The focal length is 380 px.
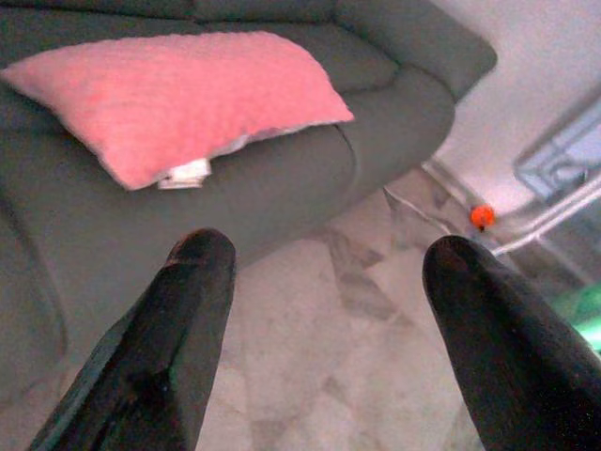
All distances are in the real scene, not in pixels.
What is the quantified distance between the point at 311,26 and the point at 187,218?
0.72 m

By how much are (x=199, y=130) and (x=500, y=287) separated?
411 mm

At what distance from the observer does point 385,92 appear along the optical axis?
857 millimetres

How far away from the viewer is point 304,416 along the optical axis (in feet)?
2.55

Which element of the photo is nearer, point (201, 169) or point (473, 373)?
point (473, 373)

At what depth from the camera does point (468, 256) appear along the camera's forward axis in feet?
0.28

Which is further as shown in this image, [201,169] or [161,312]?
[201,169]

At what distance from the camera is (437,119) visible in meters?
0.94

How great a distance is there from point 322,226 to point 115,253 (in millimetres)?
759

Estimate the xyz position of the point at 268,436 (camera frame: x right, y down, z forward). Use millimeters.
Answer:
(-72, 408, 732)

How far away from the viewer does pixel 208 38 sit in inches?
21.93

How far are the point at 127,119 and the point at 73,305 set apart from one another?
199 millimetres

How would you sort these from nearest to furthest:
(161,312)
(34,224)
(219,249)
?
1. (161,312)
2. (219,249)
3. (34,224)

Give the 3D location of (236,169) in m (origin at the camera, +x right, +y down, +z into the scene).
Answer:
(-0.093, -0.076, 0.515)

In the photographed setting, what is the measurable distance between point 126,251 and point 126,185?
0.07 metres

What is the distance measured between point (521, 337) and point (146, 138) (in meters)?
0.41

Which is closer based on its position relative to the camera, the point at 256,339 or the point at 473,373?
the point at 473,373

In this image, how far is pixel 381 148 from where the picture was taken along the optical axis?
0.80 m

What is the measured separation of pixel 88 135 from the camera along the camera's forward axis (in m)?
0.40

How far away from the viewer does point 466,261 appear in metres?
0.08

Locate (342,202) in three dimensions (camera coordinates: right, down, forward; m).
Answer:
(0.074, -0.046, 0.757)

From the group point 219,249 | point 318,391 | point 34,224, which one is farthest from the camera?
point 318,391

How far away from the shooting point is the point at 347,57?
936mm
